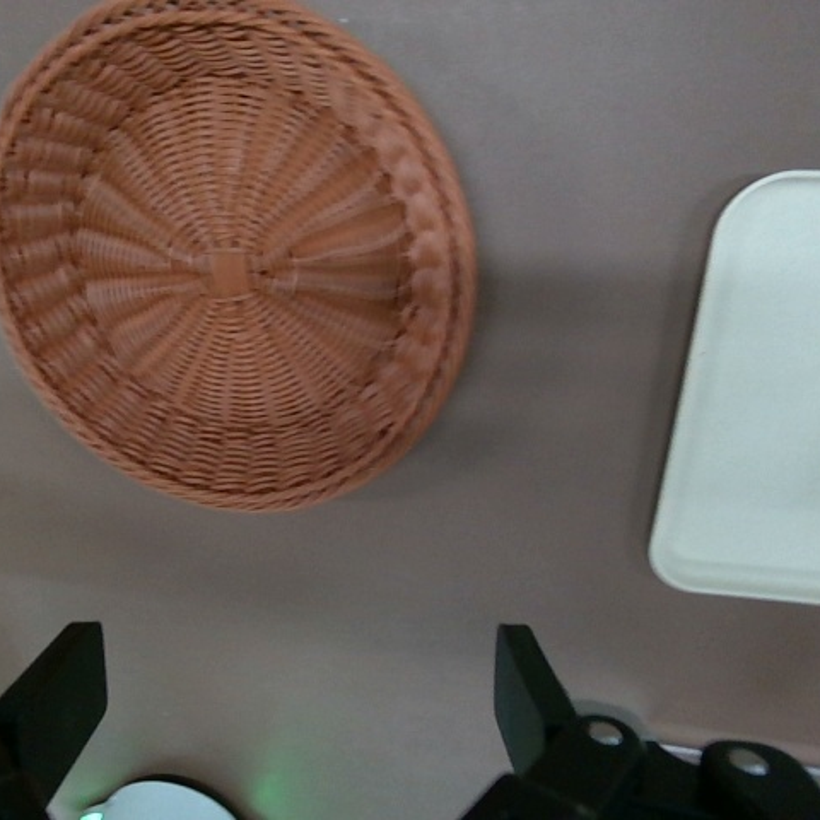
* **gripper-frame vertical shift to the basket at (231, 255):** up 111 millimeters
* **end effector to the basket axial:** 266 millimeters
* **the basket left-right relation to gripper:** left
